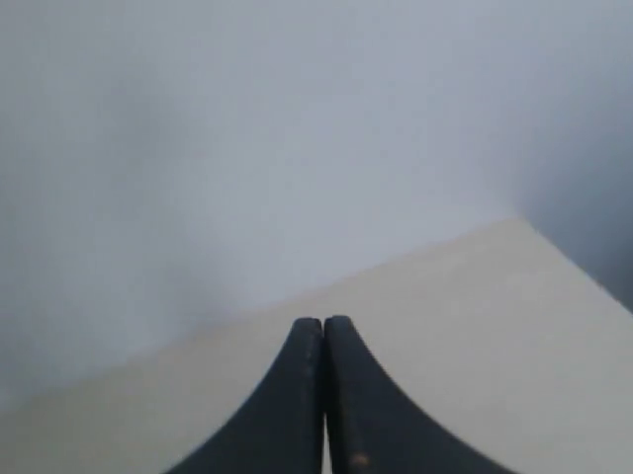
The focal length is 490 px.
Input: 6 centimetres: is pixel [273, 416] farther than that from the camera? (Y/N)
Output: Y
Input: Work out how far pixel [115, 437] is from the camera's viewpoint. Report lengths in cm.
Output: 77.6 centimetres
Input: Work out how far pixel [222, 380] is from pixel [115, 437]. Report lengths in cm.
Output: 18.3 centimetres
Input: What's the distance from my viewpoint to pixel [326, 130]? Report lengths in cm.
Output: 77.2 centimetres
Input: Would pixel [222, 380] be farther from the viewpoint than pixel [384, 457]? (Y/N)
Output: Y
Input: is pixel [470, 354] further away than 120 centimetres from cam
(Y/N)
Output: N
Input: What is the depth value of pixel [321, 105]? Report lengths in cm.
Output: 75.5 centimetres
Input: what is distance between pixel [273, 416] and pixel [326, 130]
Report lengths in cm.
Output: 71.7 centimetres
